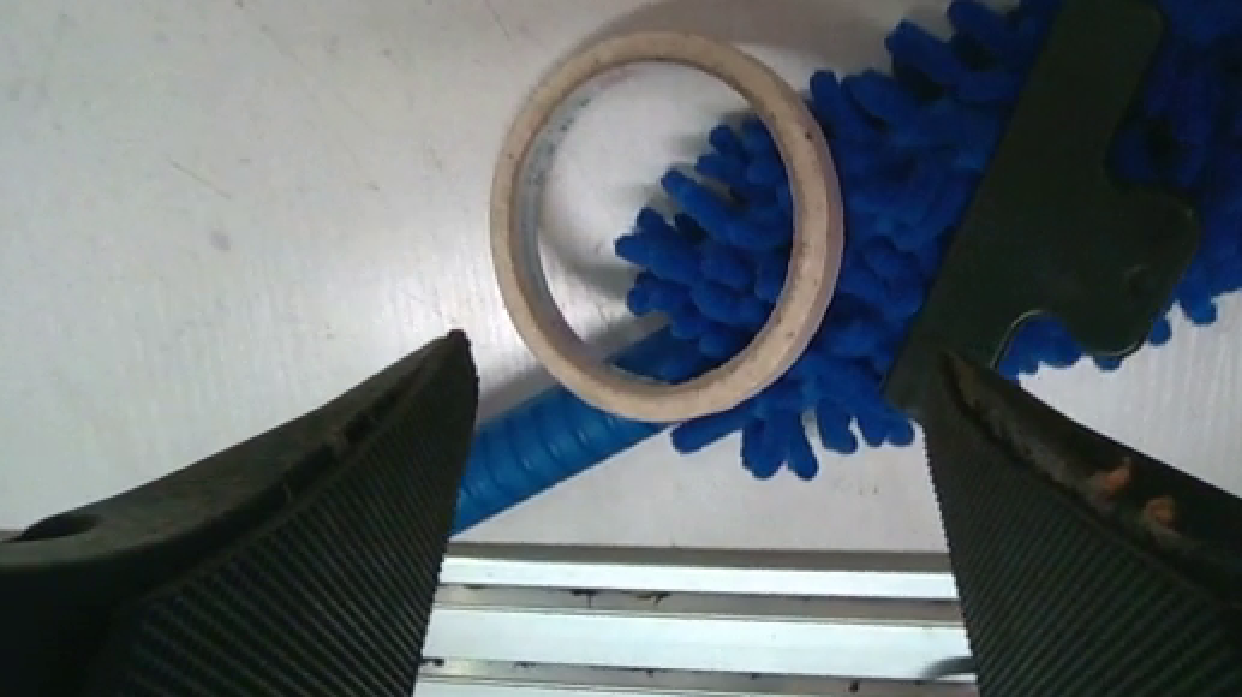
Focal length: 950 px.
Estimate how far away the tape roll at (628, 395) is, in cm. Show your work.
True size: about 9.2 cm
Edge pixels: (632, 34), (701, 415)
Size in the image = sqrt((701 - 632)^2 + (415 - 34)^2) = 387 px
Distance = focal length * true size / size in the image = 950 * 9.2 / 387 = 22.6 cm
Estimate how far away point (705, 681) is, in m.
0.30
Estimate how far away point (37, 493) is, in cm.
31.8
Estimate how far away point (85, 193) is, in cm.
27.8
